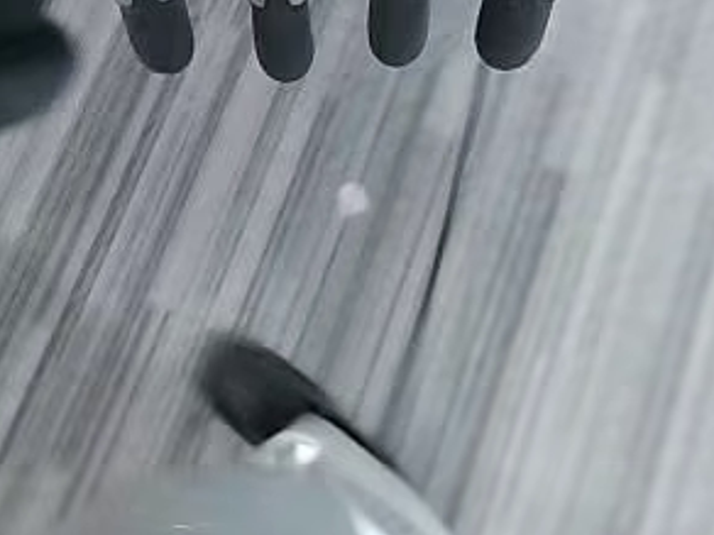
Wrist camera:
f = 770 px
### Give me the range from the camera to the surface at (436,450). Report lengths in centimetres. Just the number.
60.6

### What's the depth to the surface at (636,32)? Report lengths in centimetres. Just the number.
67.0

### Report the depth value at the surface at (372,89). Report lengths in centimetres. Just the number.
64.9

